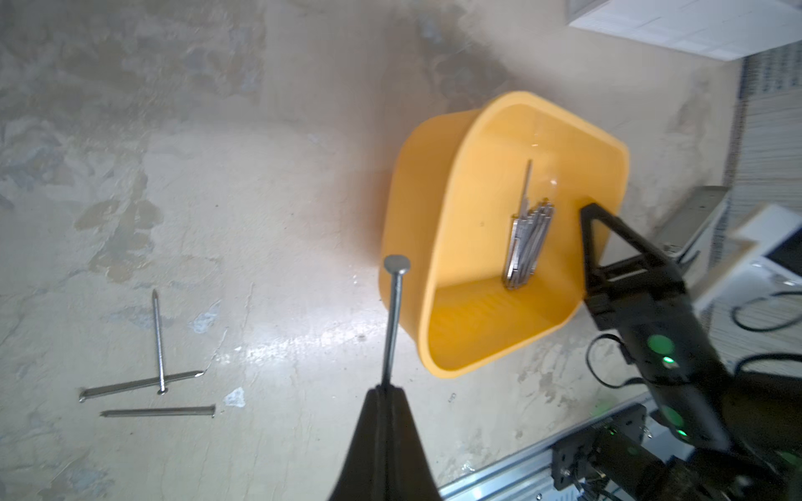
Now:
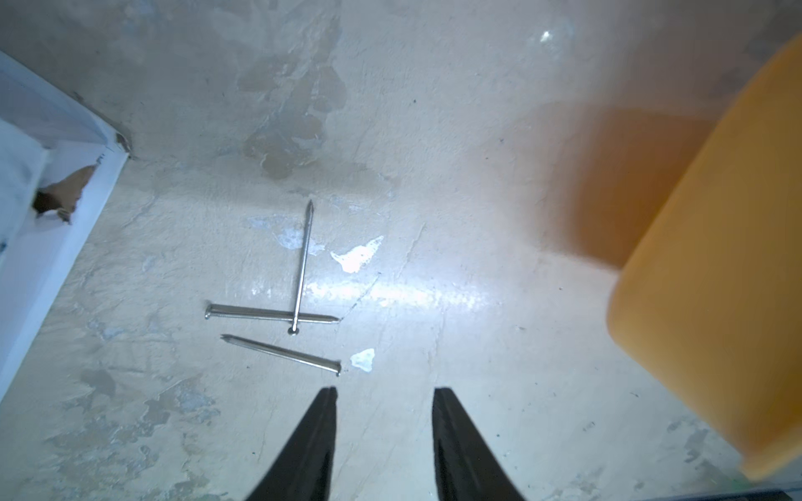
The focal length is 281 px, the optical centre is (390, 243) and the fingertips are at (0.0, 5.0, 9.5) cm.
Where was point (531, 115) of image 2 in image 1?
[308, 193]
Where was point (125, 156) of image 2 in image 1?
out of view
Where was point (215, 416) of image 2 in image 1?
[110, 487]
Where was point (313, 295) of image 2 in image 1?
[175, 358]
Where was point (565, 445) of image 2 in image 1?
[439, 419]
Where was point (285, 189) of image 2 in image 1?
[130, 287]
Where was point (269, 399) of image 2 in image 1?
[158, 456]
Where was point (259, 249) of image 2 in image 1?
[118, 335]
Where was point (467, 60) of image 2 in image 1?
[247, 172]
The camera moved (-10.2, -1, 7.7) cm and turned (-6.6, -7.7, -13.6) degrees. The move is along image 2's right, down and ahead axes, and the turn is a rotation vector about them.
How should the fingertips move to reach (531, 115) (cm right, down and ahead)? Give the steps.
In image 1: (308, 193)
Lens distortion: small
With the camera's turn undone = (308, 193) rotated by (6.6, 7.7, 13.6) degrees = (363, 147)
Shift in x = 363 - 531 = -168 px
Pixels from centre = 363 - 390 = -27 px
Depth = (focal length * move right - pixels from centre * move ahead) / shift = (281 * (-10.2) - (-27) * 7.7) / (-168) = (-2866.2 - (-207.9)) / (-168) = -2658.3 / (-168) = 15.8 cm
Right of the camera ~ 7.9 cm
Down from the camera ~ -6.8 cm
Offset = (right, down, depth) - fingertips = (7.9, -6.8, 15.8) - (0.0, 5.0, 9.5) = (7.9, -11.8, 6.3) cm
Would closing now pinch that exact spot? no
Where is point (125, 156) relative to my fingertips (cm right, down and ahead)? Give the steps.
In image 1: out of view, so can't triangulate
Estimated depth ~ 12.9 cm
Right of the camera ~ -12.2 cm
Down from the camera ~ -3.8 cm
Offset = (right, down, depth) - fingertips = (-12.2, -3.8, 12.9) - (0.0, 5.0, 9.5) = (-12.2, -8.8, 3.4) cm
Would closing now pinch that exact spot? no
